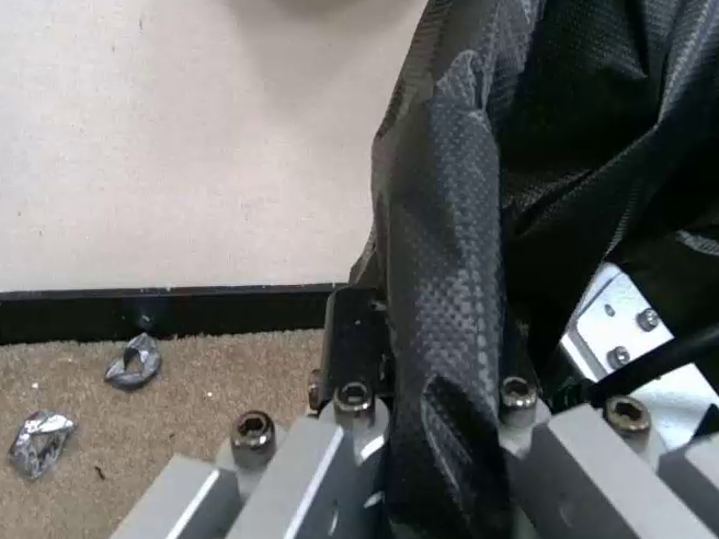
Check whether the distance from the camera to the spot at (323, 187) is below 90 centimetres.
Yes.
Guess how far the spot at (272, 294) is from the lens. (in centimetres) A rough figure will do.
Around 67 centimetres.
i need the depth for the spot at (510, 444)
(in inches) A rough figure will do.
Around 4 inches.
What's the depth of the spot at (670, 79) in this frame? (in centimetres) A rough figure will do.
Around 16 centimetres.
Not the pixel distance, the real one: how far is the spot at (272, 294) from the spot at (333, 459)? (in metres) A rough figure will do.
Around 0.59 metres.
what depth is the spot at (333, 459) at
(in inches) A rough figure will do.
Around 4 inches.
